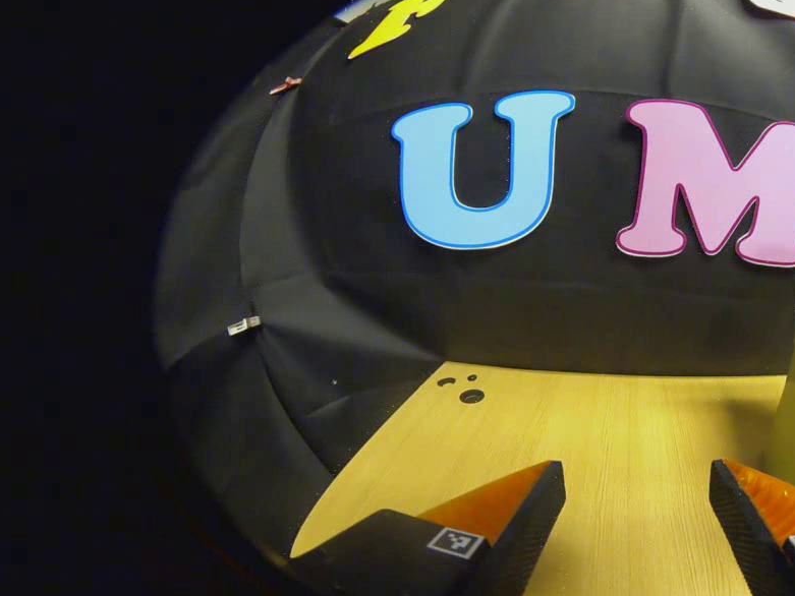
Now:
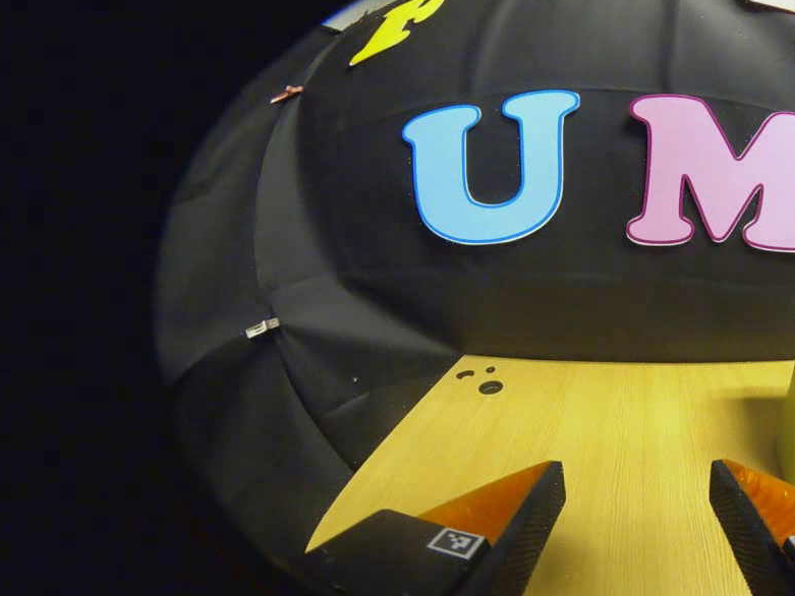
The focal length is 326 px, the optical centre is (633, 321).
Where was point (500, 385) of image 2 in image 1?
[482, 394]
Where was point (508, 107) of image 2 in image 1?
[501, 107]
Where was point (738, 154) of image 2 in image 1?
[735, 164]
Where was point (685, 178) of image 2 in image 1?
[679, 187]
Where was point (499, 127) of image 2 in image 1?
[490, 128]
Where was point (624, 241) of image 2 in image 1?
[613, 251]
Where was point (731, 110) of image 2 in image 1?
[730, 118]
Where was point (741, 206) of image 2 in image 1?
[735, 219]
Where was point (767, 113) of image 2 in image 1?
[766, 122]
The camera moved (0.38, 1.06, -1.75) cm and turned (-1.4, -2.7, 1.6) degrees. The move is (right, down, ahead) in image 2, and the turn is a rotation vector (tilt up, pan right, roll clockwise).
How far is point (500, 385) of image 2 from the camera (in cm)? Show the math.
Match in image 1: (482, 394)
Lens distortion: too large to triangulate
Depth ≈ 65.0 cm
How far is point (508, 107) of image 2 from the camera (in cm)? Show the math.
Match in image 1: (501, 107)
Lens distortion: too large to triangulate
Depth ≈ 38.0 cm
